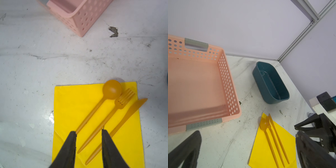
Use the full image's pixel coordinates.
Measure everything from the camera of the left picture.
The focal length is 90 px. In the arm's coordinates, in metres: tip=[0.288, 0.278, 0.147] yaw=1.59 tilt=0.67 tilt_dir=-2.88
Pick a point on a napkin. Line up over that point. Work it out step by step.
Napkin: pixel (70, 102)
Spot straight below the gripper: (96, 115)
Gap right in the picture ≈ -0.062 m
Gap up in the picture ≈ 0.029 m
Picture right, in the arm's axes = (cos(yaw), sin(yaw)) = (cos(1.59), sin(1.59)) = (-0.019, 1.000)
Picture up, in the arm's axes = (-sin(yaw), cos(yaw)) = (-1.000, -0.019)
Move = gap right × picture right + gap up × picture up = -0.062 × (-0.019, 1.000) + 0.029 × (-1.000, -0.019) = (-0.028, -0.063) m
New position = tip + move = (0.288, 0.278) + (-0.028, -0.063) = (0.260, 0.215) m
Length of the move = √((-0.028)² + (-0.063)²) = 0.069 m
Lined up to begin with (within 0.02 m)? 0.069 ≥ 0.02, so no
